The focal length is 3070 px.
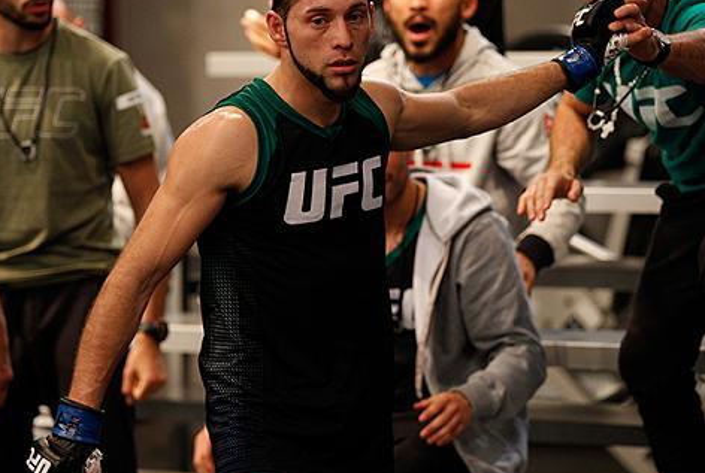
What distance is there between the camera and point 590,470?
516 inches

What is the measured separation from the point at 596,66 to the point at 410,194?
5.12 ft

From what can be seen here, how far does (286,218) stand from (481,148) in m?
2.99

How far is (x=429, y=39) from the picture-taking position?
28.7ft

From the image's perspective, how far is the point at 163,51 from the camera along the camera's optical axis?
17.4 metres

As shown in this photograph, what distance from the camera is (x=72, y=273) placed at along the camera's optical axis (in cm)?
843

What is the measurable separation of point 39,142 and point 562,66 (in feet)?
7.80

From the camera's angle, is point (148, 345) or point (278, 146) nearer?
point (278, 146)

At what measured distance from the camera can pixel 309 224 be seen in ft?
19.5

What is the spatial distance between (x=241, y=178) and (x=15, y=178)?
2.75 m

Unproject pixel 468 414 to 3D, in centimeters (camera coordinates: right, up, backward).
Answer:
(28, -43, -747)

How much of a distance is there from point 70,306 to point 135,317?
258cm

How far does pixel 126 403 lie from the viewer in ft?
27.9

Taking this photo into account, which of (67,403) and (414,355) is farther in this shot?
(414,355)

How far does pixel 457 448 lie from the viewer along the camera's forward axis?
7.82 meters

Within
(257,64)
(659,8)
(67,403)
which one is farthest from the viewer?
(257,64)

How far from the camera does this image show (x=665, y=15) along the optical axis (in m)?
7.07

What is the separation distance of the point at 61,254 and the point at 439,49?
124cm

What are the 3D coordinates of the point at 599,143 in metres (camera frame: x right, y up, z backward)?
(1.07, 0.40, -13.33)

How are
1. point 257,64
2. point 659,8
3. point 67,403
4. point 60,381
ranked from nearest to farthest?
point 67,403, point 659,8, point 60,381, point 257,64

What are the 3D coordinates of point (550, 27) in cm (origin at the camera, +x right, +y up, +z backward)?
(96, 102, -1489)

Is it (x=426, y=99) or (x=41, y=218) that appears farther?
(x=41, y=218)

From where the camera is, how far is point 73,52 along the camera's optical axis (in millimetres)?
8506
